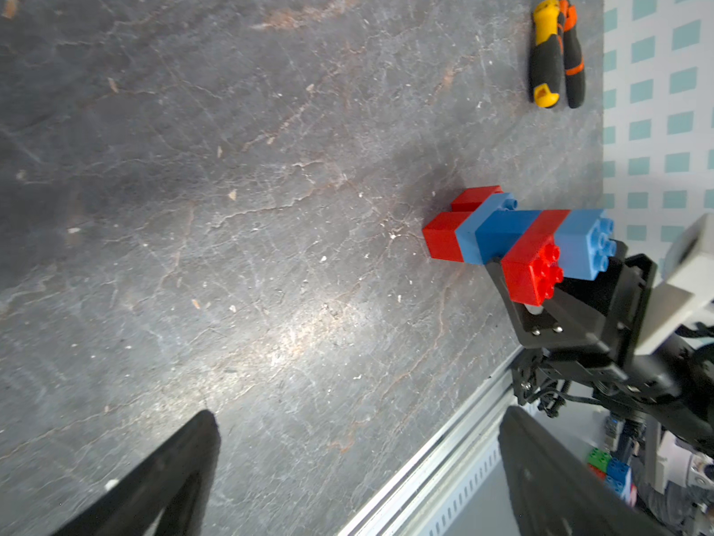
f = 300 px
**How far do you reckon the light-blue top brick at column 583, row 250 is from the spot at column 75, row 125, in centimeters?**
28.9 cm

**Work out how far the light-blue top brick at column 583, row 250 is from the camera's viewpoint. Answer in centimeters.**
19.0 cm

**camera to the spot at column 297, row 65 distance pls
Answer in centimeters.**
20.0 cm

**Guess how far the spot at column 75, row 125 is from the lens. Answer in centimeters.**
14.1 cm

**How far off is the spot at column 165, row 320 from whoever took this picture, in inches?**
6.8 in

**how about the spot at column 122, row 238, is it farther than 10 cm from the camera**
yes

